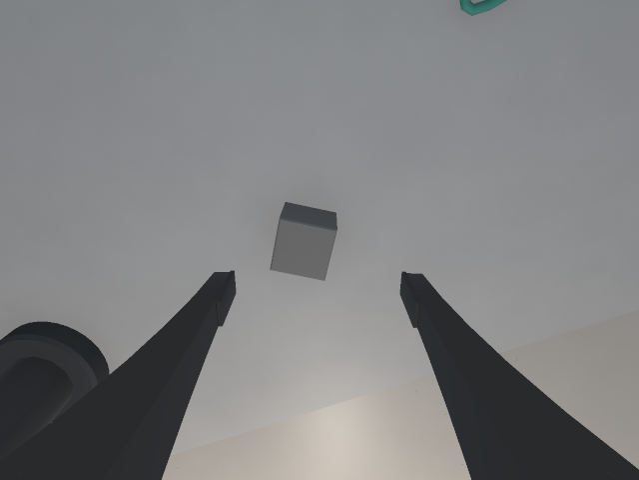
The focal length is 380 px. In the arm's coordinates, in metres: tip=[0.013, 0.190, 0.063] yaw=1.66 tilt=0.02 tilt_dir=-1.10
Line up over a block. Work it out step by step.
Block: pixel (304, 241)
Spot straight below the gripper: (322, 190)
Error right in the image: about -0.011 m
Error up in the image: about -0.023 m
Image right, in the arm's axes = (cos(yaw), sin(yaw)) = (cos(1.66), sin(1.66)) = (-0.089, 0.996)
Image up, in the arm's axes = (-sin(yaw), cos(yaw)) = (-0.996, -0.089)
Move = error right * image right + error up * image up = -0.011 * (-0.089, 0.996) + (-0.023) * (-0.996, -0.089) = (0.024, -0.009) m
Target = tip + move = (0.013, 0.190) + (0.024, -0.009) = (0.037, 0.181) m
Length of the move = sqrt(0.024^2 + (-0.009)^2) = 0.026 m
Lined up to begin with (within 0.02 m)? 0.026 >= 0.02, so no
